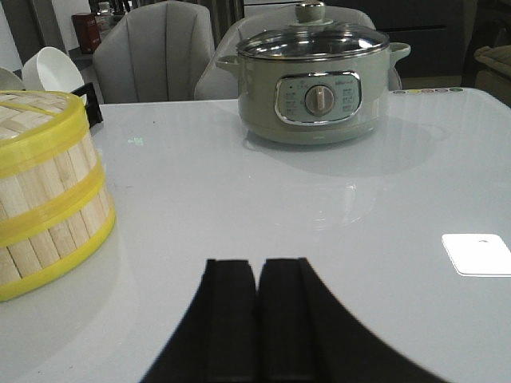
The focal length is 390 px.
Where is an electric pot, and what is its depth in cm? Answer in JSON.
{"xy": [313, 77], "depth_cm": 53.3}
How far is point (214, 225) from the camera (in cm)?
44.5
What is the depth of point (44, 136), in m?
0.350
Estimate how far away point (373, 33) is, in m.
0.611
